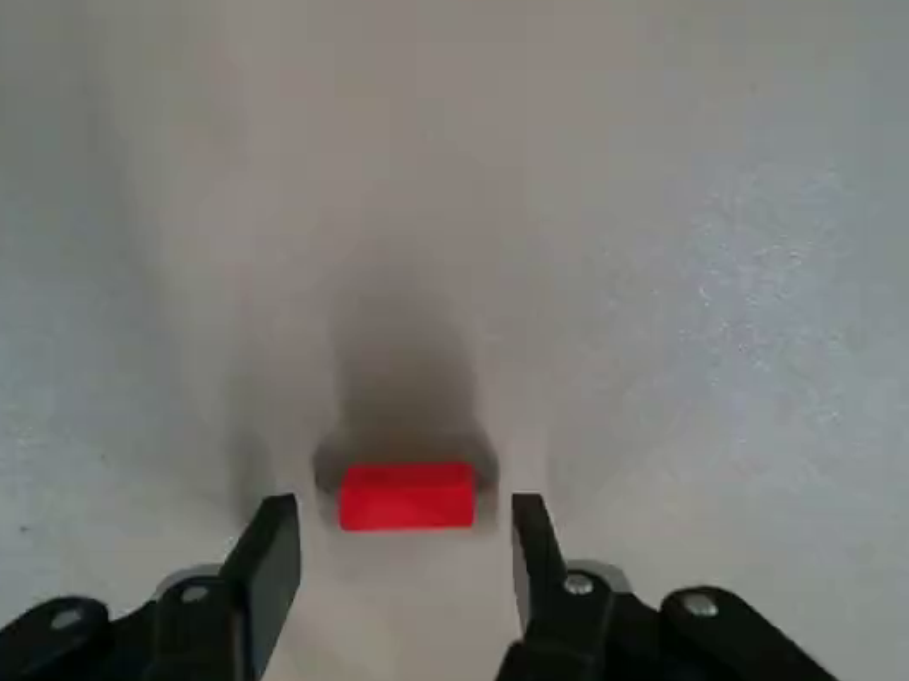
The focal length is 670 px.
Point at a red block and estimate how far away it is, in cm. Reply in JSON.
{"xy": [385, 496], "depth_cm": 15.4}
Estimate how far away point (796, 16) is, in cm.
14.9
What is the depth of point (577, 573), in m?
0.111
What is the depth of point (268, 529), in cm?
13.1
